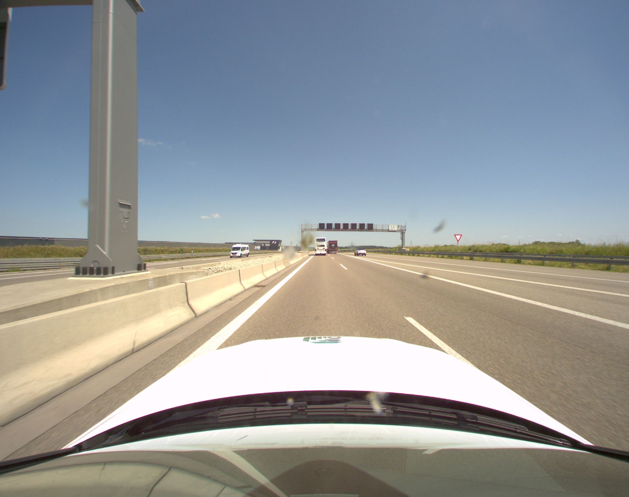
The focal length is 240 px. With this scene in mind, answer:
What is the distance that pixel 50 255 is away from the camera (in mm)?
22638

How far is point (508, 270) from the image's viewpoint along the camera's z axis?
14360 mm

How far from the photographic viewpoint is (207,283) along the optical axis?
21.0 feet

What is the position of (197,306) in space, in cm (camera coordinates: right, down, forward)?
(-290, 140, 562)

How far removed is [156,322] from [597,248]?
87.8 ft

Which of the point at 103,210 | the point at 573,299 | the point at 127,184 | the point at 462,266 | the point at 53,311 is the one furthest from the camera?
the point at 462,266

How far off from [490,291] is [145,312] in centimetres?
946

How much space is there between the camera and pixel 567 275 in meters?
11.6

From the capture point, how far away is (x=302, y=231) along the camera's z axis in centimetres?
5464

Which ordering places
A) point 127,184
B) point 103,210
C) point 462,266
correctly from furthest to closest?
1. point 462,266
2. point 127,184
3. point 103,210

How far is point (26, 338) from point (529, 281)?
13776mm

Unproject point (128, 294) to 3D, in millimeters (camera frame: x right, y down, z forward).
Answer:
(-3196, 780, 3939)

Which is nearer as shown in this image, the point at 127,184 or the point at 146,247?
the point at 127,184

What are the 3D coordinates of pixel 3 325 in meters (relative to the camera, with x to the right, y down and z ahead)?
(-3.10, 0.76, 2.31)

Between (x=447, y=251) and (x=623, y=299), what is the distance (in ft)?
107

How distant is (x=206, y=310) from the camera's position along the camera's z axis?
5848 mm

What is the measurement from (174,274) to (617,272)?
68.7ft

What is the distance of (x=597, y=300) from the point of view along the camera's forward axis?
6.20 m

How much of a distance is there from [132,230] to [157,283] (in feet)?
4.04

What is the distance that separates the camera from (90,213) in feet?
14.9

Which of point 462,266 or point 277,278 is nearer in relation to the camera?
point 277,278

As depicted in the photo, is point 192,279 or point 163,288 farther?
point 192,279

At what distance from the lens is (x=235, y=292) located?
315 inches
